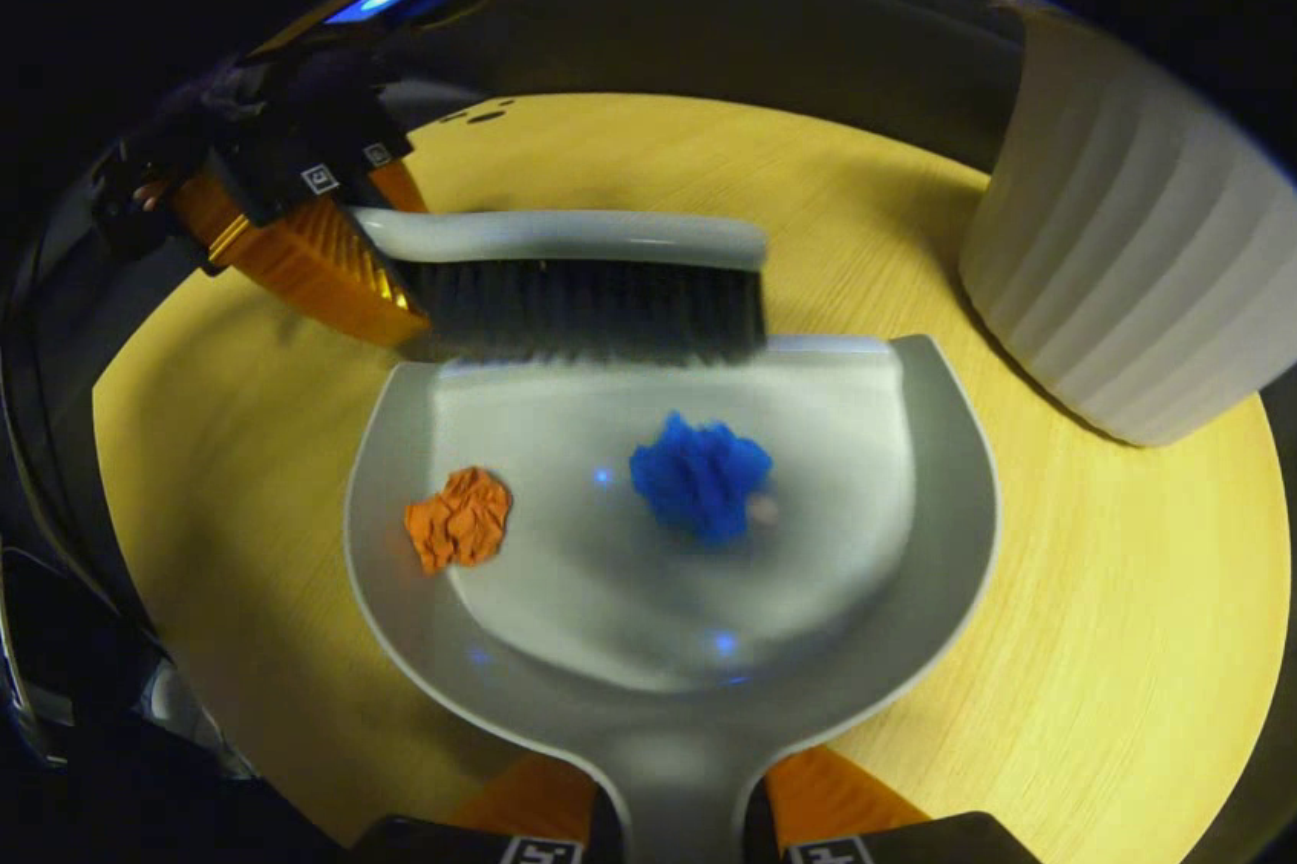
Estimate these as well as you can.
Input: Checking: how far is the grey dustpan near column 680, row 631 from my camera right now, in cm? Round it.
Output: It's about 14cm away.
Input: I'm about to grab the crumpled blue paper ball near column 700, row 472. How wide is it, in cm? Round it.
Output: 4cm
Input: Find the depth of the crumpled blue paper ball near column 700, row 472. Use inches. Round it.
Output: The depth is 6in.
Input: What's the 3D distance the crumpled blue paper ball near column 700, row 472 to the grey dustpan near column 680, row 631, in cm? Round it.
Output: Best guess: 6cm.
